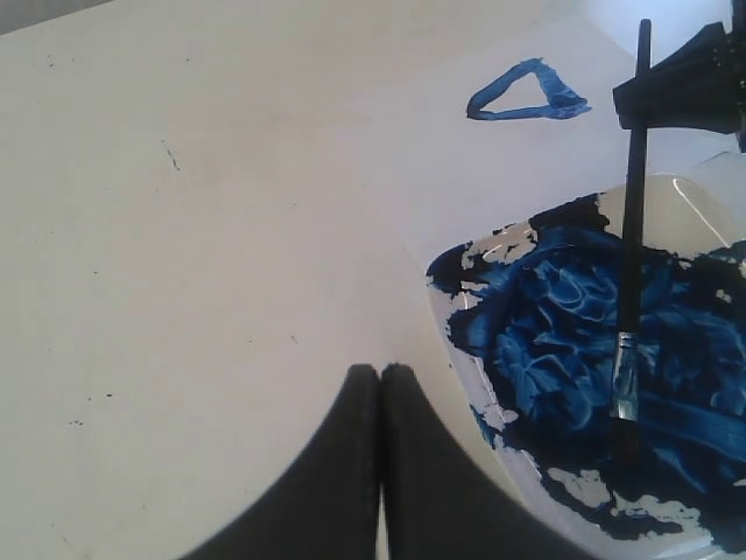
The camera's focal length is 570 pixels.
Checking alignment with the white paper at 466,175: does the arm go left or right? For the white paper at 466,175, it's right.
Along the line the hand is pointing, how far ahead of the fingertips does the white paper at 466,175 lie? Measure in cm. 36.4 centimeters along the approach axis.
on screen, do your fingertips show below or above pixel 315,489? In the photo, the fingertips are above pixel 315,489.
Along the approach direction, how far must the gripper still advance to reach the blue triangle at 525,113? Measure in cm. 42.5 centimeters in the pointing direction.
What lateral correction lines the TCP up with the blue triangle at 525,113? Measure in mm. Something like 136 millimeters right.
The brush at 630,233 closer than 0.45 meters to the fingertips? Yes.
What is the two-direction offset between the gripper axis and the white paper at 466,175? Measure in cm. The gripper should go 7.7 centimeters right and 3.3 centimeters down.
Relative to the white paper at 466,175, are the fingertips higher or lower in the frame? In the frame, the fingertips appear lower than the white paper at 466,175.
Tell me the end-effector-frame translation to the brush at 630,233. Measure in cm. Using the gripper's own axes, the move from the fingertips to the brush at 630,233 is 18.6 centimeters right, 6.2 centimeters down and 29.7 centimeters forward.
